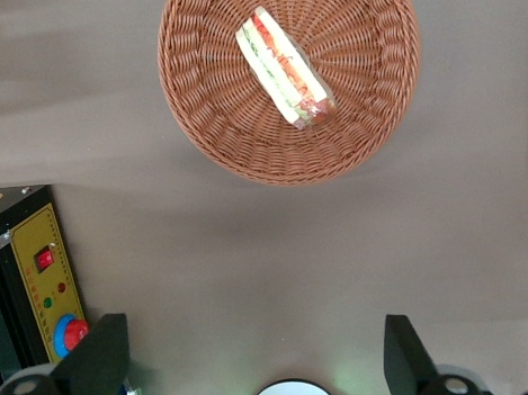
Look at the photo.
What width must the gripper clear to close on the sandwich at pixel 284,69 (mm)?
51 mm.
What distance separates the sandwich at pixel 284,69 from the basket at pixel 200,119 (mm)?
138 mm.
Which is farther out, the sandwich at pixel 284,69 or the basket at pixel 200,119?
The basket.
